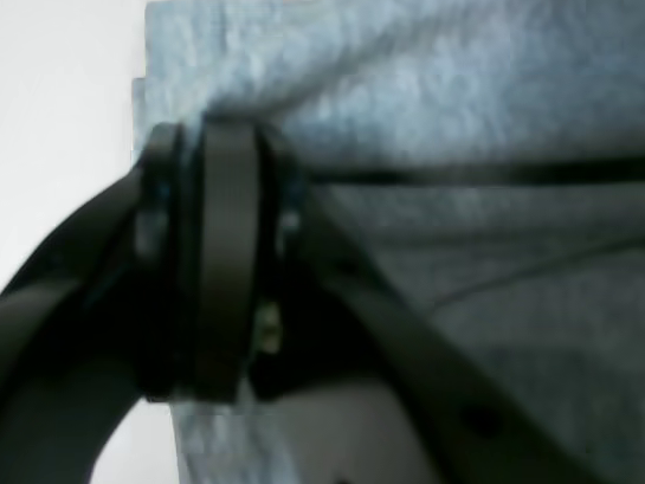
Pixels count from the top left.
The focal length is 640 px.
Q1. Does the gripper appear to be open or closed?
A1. It appears to be closed

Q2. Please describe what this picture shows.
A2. A blurry, dark gripper is positioned over folded grey-blue fabric that rests on a white surface.

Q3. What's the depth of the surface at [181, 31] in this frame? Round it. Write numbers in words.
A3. sixteen centimetres

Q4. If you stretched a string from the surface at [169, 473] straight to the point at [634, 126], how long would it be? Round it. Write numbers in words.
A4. fourteen centimetres

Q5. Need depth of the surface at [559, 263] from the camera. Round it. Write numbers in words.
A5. sixteen centimetres

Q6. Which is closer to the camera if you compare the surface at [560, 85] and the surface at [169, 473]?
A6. the surface at [560, 85]

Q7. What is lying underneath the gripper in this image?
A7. Folded grey-blue fabric

